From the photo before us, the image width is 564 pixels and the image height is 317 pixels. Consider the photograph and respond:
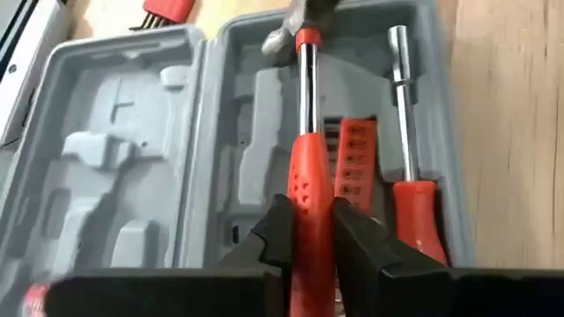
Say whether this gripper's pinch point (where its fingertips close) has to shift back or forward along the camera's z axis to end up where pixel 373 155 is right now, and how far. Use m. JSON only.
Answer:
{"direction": "forward", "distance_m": 0.025}

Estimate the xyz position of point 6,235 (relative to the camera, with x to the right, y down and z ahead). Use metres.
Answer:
(-0.180, 0.048, 0.183)

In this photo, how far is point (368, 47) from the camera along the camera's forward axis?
159 millimetres

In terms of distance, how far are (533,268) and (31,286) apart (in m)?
0.281

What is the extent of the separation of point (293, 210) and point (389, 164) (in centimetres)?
6.3

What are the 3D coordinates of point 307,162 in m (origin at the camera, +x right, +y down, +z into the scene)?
(0.008, 0.001, 0.105)

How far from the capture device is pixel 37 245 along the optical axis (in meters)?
0.188

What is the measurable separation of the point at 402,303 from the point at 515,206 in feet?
0.403

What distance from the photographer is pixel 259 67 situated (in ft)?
0.562

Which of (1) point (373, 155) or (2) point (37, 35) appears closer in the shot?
(1) point (373, 155)

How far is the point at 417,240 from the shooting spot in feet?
0.390

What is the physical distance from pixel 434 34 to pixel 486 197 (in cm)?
8.5

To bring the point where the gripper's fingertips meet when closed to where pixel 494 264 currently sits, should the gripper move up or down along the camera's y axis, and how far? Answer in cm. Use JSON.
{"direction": "down", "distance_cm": 2.8}

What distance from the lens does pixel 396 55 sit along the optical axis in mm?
146

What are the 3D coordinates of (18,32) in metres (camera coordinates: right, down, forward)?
(-0.212, -0.103, 0.227)

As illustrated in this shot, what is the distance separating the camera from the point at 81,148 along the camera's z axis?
0.656ft

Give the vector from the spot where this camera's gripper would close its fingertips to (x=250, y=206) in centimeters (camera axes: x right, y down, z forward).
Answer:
(-2.8, 0.5, 4.2)

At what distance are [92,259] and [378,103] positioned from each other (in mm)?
192

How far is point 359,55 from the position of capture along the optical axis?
0.159 m

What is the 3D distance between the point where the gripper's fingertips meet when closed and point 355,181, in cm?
3.3

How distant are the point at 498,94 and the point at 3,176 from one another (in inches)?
12.82

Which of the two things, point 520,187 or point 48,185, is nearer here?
point 520,187

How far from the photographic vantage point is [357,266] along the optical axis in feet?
0.232

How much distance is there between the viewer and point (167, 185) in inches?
7.07
